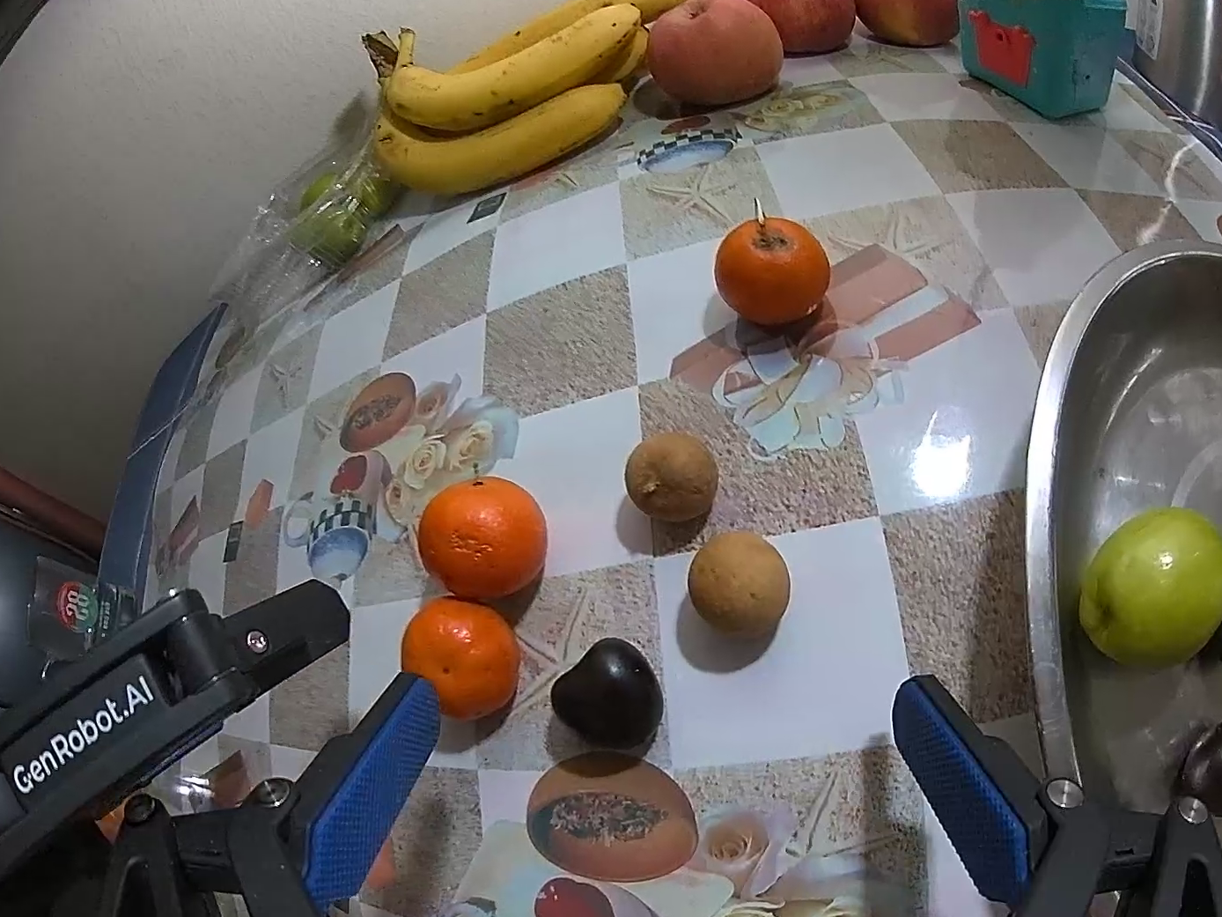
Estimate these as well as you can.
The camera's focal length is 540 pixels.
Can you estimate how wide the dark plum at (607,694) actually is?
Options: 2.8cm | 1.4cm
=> 2.8cm
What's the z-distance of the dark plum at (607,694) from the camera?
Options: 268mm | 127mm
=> 127mm
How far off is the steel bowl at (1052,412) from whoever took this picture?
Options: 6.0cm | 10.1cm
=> 10.1cm
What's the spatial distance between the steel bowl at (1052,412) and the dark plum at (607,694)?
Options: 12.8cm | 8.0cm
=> 12.8cm
